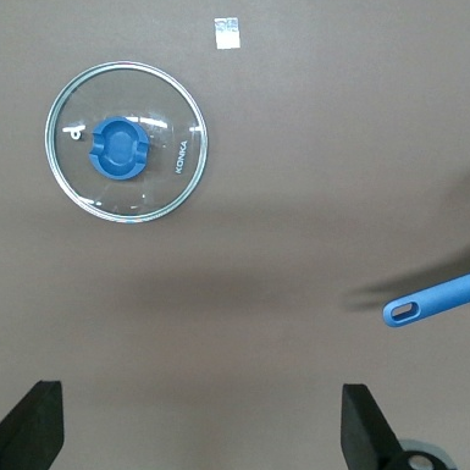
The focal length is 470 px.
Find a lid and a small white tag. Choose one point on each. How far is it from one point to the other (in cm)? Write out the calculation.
Lid: pixel (126, 128), depth ≈ 46.3 cm
Small white tag: pixel (226, 26), depth ≈ 49.3 cm
Difference across the image ≈ 14.9 cm
Depth difference = 49.3 − 46.3 = 3.0 cm
Distance = √(difference across the image² + depth difference²) = √(14.9² + 3.0²) = 15.2 cm
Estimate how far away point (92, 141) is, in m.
0.506
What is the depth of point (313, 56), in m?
0.505
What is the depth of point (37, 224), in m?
0.525
